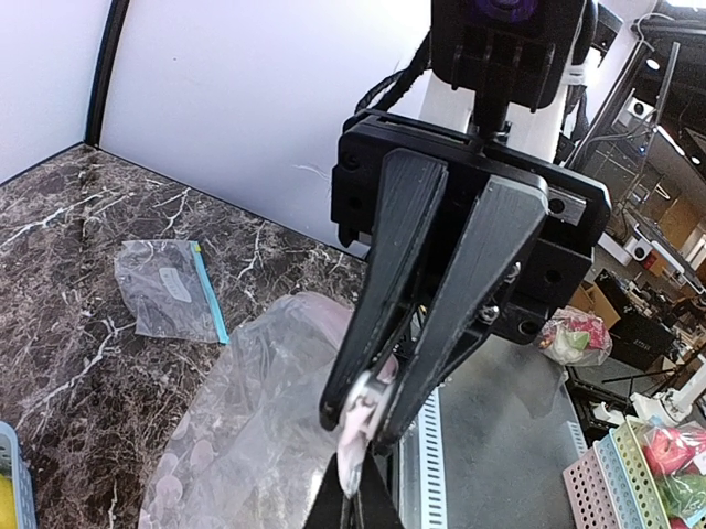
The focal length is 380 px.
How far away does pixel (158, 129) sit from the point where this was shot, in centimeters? That's 73.6 centimeters.
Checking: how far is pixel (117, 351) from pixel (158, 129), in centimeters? It comes to 55.4 centimeters.
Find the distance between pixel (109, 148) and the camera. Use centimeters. Looks like 76.4 centimeters.
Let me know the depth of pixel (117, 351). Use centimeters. It's 38.5 centimeters away.
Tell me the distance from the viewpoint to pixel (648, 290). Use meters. Its depth is about 3.137 meters.
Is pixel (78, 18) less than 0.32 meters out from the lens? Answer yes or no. No.
